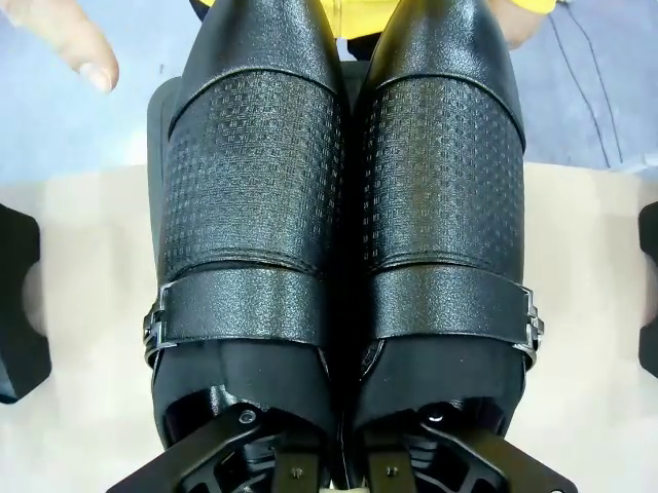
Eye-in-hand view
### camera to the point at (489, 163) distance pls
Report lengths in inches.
4.4 inches

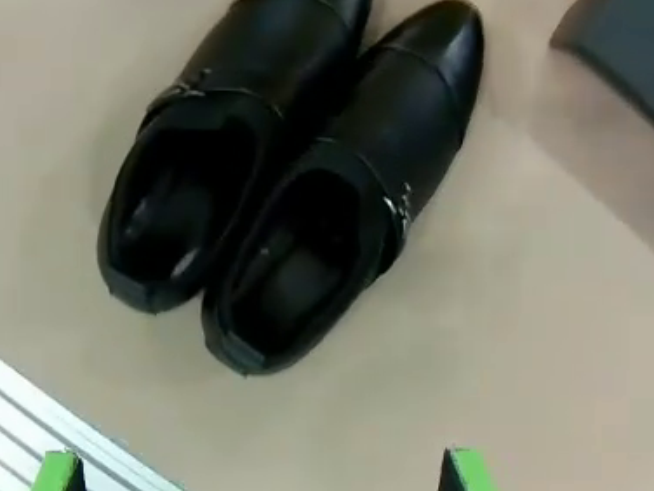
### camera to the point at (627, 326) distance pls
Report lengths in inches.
16.9 inches

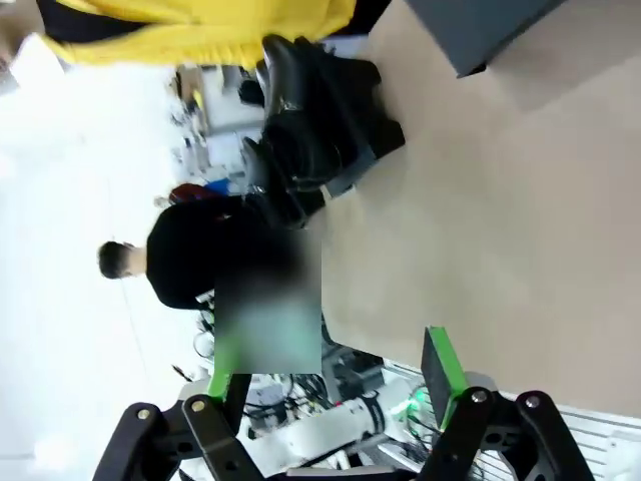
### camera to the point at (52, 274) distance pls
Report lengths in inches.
167.5 inches

